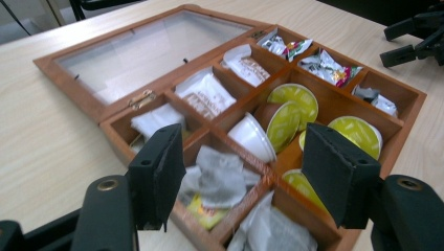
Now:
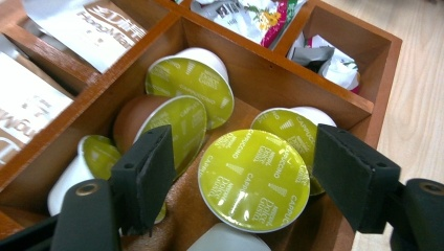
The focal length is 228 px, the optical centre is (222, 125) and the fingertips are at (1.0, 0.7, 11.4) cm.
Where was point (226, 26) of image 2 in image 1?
[315, 75]
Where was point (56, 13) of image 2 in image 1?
[232, 59]
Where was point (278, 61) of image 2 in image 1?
[345, 94]
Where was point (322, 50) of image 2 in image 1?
[372, 91]
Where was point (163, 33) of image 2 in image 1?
[281, 75]
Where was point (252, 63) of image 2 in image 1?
[330, 95]
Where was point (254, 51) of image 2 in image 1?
[332, 88]
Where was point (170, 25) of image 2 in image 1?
[286, 71]
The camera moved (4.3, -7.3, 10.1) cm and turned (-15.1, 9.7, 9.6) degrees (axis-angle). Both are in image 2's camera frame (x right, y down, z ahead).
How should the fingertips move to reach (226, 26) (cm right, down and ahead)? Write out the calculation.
Same point in image 1: (315, 75)
Lens distortion: small
With the camera's turn undone = (315, 75) rotated by (15.1, -9.7, -9.6) degrees = (265, -2)
Shift in x = 265 - 226 = 39 px
Pixels from centre = 265 - 222 = 43 px
Depth = (focal length * move right - pixels from centre * move ahead) / shift = (228 * 4.3 - 43 * 10.1) / 39 = (980.4 - 434.3) / 39 = 546.1 / 39 = 14.0 cm
Right of the camera = (x - centre x) * depth / focal length = (226 - 222) * 14.0 / 228 = 0.2 cm
Down from the camera = (y - centre y) * depth / focal length = (26 - 125) * 14.0 / 228 = -6.1 cm
From the fingertips = (right, down, depth) - fingertips = (0.2, -6.1, 14.0) - (1.0, 0.7, 11.4) = (-0.8, -6.8, 2.6) cm
Between the fingers? no
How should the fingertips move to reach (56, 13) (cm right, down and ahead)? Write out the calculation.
Same point in image 1: (232, 59)
Lens distortion: small
With the camera's turn undone = (232, 59) rotated by (15.1, -9.7, -9.6) degrees = (174, -12)
Shift in x = 174 - 56 = 118 px
Pixels from centre = 174 - 222 = -48 px
Depth = (focal length * move right - pixels from centre * move ahead) / shift = (228 * 4.3 - (-48) * 10.1) / 118 = (980.4 - (-484.8)) / 118 = 1465.2 / 118 = 12.4 cm
Right of the camera = (x - centre x) * depth / focal length = (56 - 222) * 12.4 / 228 = -9.0 cm
Down from the camera = (y - centre y) * depth / focal length = (13 - 125) * 12.4 / 228 = -6.1 cm
From the fingertips = (right, down, depth) - fingertips = (-9.0, -6.1, 12.4) - (1.0, 0.7, 11.4) = (-10.0, -6.8, 1.0) cm
Between the fingers? no
